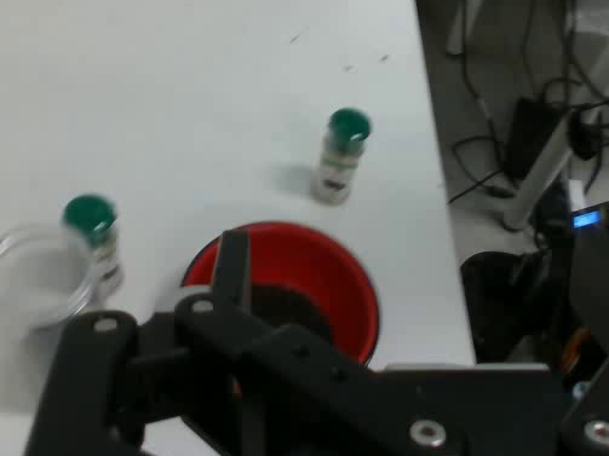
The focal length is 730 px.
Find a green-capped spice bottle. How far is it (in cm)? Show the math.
Position in the image: (348, 133)
Edge pixels: (323, 149), (358, 161)
Size in the image = √((358 − 323)² + (161 − 149)²) = 37 px
Actual size ≈ 3.3 cm
Depth = focal length × actual size / size in the image = 730 × 3.3 / 37 = 65.1 cm
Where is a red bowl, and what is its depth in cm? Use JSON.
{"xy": [297, 258], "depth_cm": 61.2}
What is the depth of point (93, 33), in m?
0.782
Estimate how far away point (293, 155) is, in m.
0.718
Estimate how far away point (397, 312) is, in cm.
63.3
